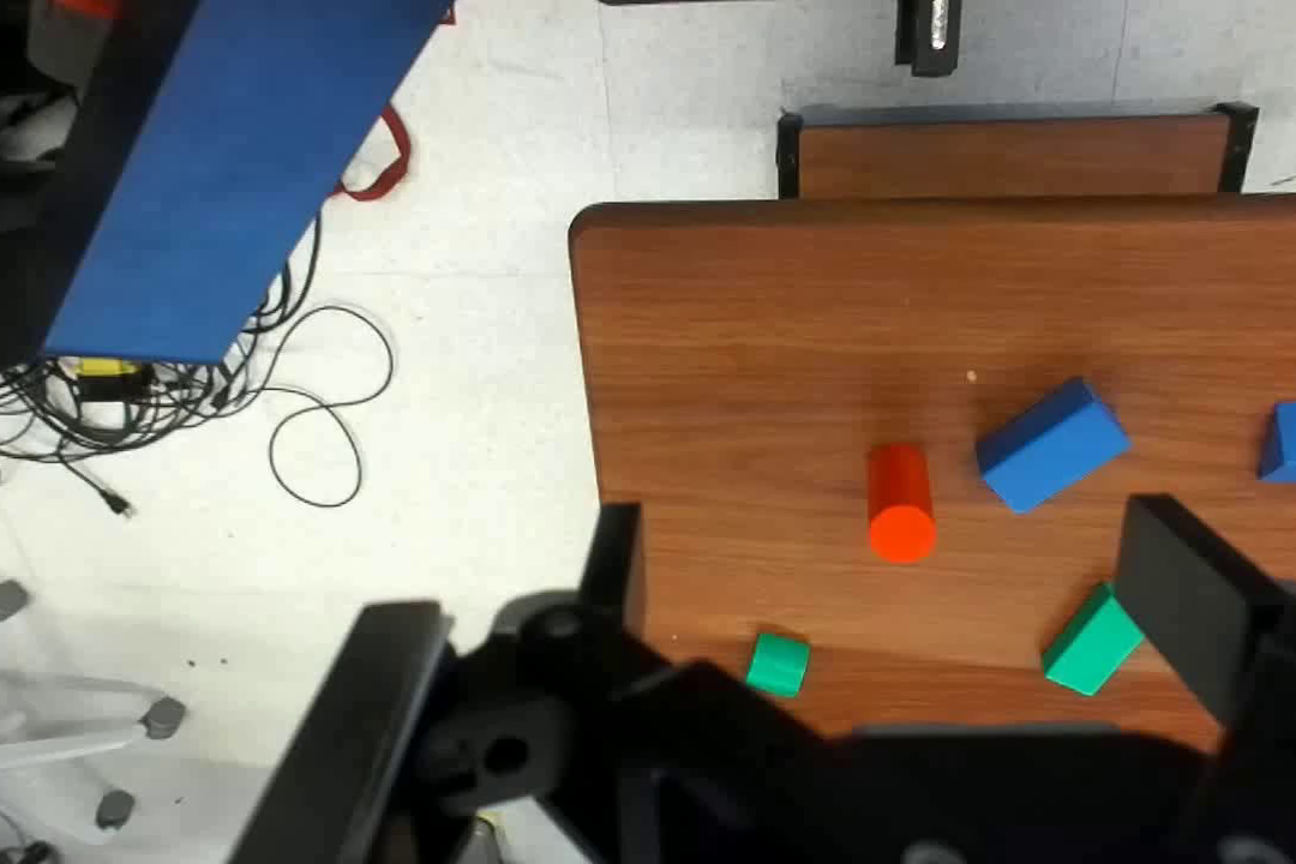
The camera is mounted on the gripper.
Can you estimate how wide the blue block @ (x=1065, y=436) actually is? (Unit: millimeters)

39

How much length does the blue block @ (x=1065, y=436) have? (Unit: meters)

0.062

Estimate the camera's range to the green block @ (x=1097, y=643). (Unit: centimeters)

45.7

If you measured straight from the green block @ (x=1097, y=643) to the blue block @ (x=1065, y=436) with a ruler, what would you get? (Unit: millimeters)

131

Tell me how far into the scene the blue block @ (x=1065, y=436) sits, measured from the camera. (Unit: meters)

0.394

